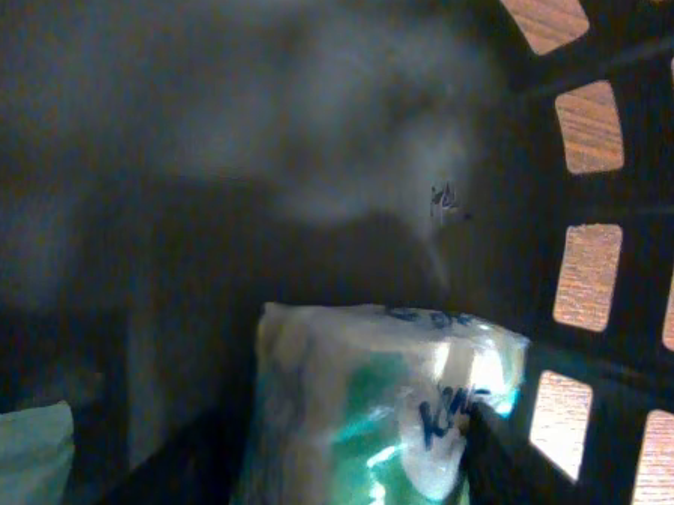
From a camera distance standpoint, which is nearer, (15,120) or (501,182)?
(15,120)

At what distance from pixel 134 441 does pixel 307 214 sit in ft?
0.174

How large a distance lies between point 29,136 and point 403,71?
0.069m

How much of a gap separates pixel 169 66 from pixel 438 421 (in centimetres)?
7.6

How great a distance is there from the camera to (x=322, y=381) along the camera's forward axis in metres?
0.072

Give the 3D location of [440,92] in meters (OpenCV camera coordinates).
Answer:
(0.021, -0.033, 0.101)

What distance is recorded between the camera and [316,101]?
9.5cm

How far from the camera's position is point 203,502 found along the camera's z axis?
8.3 centimetres

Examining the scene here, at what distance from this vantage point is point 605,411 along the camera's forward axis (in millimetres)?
82

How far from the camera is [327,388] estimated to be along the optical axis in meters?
0.072

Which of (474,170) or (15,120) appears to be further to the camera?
(474,170)

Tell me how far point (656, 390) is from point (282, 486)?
2.40 inches

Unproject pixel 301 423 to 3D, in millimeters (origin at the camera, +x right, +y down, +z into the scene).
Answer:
(-5, 26, 73)

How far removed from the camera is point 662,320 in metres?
0.076

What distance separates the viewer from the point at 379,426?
2.84 inches

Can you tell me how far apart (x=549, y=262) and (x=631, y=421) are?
3.3cm

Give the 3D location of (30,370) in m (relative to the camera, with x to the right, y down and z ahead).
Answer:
(-0.052, 0.020, 0.083)

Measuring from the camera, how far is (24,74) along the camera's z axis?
0.081 m

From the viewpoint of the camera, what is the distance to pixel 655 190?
0.078 m

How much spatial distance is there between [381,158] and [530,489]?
0.213ft

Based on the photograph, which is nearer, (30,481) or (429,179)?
(30,481)
